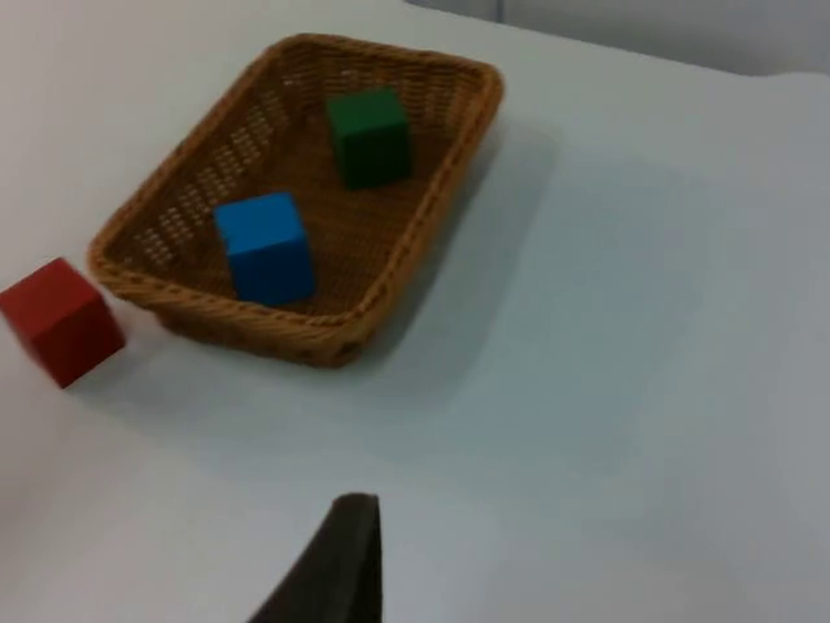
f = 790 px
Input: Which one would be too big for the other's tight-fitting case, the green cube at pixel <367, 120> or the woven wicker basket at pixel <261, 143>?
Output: the woven wicker basket
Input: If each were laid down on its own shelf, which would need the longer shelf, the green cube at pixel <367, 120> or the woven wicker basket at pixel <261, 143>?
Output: the woven wicker basket
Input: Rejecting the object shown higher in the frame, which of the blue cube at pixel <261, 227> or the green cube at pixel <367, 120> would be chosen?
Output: the blue cube
